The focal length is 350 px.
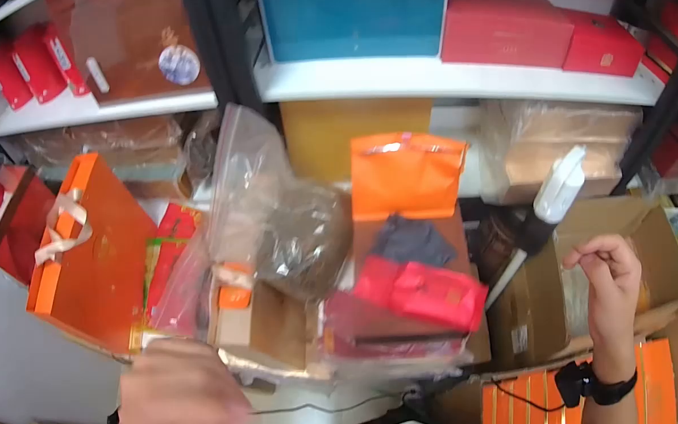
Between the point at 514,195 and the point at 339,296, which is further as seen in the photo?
the point at 514,195

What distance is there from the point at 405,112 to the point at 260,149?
0.32 metres

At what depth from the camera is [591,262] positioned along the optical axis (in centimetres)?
26.2

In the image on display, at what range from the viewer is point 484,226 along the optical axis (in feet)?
4.12

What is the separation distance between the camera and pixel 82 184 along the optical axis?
1.962 ft

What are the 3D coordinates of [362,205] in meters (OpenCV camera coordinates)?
(0.042, -0.012, 0.636)

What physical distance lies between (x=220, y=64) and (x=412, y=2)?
37.6 cm

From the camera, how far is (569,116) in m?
0.63

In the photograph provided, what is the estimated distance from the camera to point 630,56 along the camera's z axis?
1.782 ft

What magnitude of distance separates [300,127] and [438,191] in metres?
0.35

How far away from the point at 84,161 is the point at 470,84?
0.86m

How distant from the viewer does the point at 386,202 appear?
630 millimetres

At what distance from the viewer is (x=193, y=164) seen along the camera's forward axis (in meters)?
0.83

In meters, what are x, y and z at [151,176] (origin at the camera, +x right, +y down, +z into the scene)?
(-0.540, -0.085, 0.896)

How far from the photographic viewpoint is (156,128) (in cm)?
75.3

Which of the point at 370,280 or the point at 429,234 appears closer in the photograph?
the point at 370,280

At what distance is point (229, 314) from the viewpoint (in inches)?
24.15

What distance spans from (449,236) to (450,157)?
14.9 centimetres

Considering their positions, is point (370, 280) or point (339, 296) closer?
point (370, 280)

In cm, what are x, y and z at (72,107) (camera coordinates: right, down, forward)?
(-72.7, -25.1, 71.1)

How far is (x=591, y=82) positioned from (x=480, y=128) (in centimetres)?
35.0
